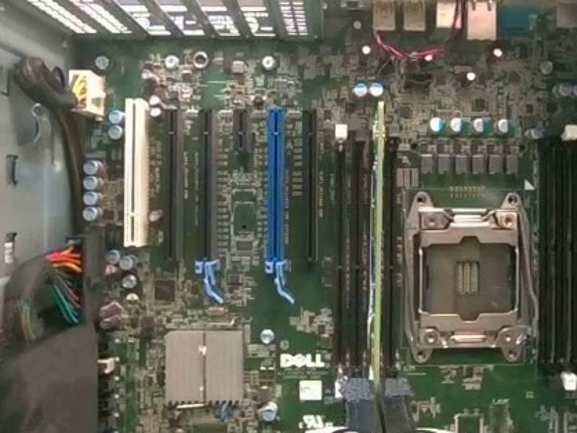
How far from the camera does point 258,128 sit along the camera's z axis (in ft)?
1.09

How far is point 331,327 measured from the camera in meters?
0.33

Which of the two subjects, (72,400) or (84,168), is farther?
(84,168)

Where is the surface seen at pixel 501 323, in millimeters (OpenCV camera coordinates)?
(129, 65, 318)

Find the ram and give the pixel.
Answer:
(378,229)

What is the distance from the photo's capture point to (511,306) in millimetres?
320

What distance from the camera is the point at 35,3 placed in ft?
0.90

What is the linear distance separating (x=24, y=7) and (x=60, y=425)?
20.6 cm

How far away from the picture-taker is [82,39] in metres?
0.34

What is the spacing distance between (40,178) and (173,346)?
0.392 ft

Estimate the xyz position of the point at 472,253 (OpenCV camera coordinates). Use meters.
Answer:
(0.111, 0.022, 0.319)

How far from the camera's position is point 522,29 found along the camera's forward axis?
1.030ft

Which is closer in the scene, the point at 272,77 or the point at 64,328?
the point at 64,328

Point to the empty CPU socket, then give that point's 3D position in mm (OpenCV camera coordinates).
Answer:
(467, 276), at (108, 36, 321)

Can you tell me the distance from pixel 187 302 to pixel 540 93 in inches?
9.87

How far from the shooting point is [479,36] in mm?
290

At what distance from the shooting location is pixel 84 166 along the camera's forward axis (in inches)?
13.08

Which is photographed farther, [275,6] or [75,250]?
[75,250]

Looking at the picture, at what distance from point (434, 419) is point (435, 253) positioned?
0.10 metres
